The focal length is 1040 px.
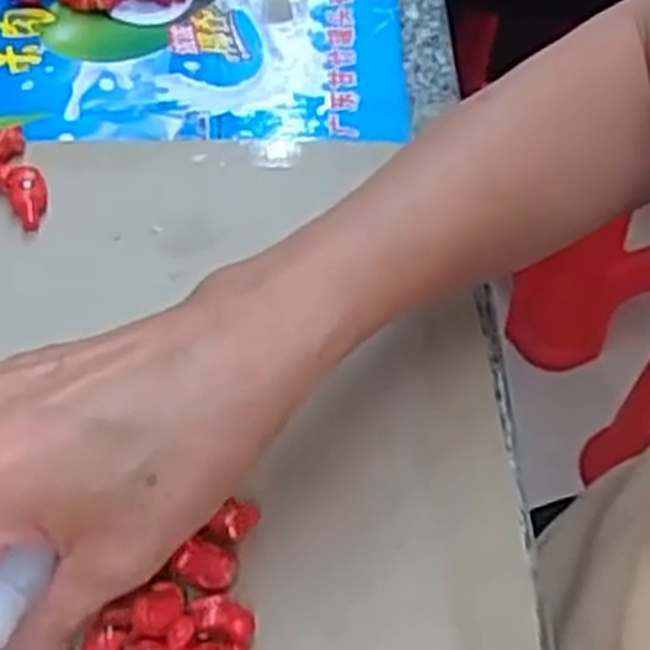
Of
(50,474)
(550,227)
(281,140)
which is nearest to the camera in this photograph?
(50,474)

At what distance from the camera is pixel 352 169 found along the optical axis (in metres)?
0.466

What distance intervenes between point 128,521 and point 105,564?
0.015 meters

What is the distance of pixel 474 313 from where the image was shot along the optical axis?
1.350 feet

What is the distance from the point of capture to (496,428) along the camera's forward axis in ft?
1.280

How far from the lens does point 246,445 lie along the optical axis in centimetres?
28.6

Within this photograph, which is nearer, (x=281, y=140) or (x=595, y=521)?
(x=595, y=521)

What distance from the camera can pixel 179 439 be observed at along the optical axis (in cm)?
27.5

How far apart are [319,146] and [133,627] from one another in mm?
245

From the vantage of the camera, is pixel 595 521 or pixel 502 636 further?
pixel 595 521

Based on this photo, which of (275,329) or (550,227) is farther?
(550,227)

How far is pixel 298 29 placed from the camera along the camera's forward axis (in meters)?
0.545

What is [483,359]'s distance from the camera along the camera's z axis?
1.333 ft

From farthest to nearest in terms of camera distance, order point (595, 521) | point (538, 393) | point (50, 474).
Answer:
point (538, 393)
point (595, 521)
point (50, 474)

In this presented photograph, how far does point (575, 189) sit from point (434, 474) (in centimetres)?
11.5

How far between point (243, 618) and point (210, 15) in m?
0.346

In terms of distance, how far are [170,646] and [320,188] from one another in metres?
0.217

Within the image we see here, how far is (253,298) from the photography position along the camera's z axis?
299mm

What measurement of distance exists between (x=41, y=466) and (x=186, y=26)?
0.340m

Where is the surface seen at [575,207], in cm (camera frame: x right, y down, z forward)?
(9.2, -4.4, 38.4)

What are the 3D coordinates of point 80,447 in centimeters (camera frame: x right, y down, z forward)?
(-6.2, 3.1, 26.6)

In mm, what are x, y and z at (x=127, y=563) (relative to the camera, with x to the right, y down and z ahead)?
(-53, 63, 283)

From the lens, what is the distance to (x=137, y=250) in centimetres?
43.0
